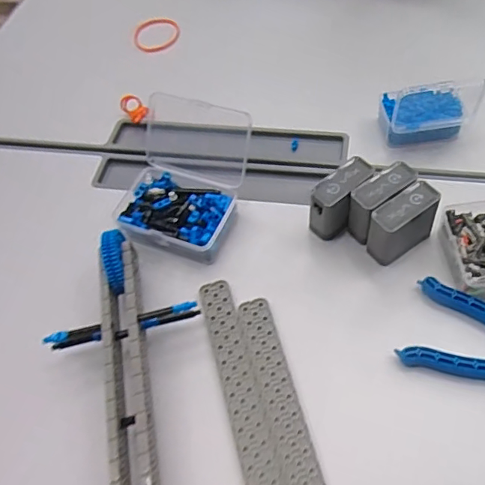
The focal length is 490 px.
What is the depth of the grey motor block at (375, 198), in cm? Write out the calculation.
Edge pixels: (403, 162), (348, 231)
Physical size ≈ 7.3 cm
Apparent size = √((403 − 348)² + (231 − 162)²) = 88 px
Distance from the camera = focal length × physical size ÷ apparent size = 490 × 7.3 ÷ 88 = 40.6 cm
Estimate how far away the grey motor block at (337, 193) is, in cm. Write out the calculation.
Edge pixels: (357, 156), (316, 235)
Physical size ≈ 7.5 cm
Apparent size = √((357 − 316)² + (235 − 156)²) = 89 px
Distance from the camera = focal length × physical size ÷ apparent size = 490 × 7.5 ÷ 89 = 41.3 cm
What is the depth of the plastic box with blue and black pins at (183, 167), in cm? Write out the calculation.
Edge pixels: (209, 103), (164, 250)
Physical size ≈ 13.1 cm
Apparent size = √((209 − 164)² + (250 − 103)²) = 154 px
Distance from the camera = focal length × physical size ÷ apparent size = 490 × 13.1 ÷ 154 = 41.7 cm
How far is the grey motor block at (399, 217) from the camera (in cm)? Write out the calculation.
Edge pixels: (366, 249), (440, 196)
Physical size ≈ 7.3 cm
Apparent size = √((440 − 366)² + (249 − 196)²) = 91 px
Distance from the camera = focal length × physical size ÷ apparent size = 490 × 7.3 ÷ 91 = 39.3 cm
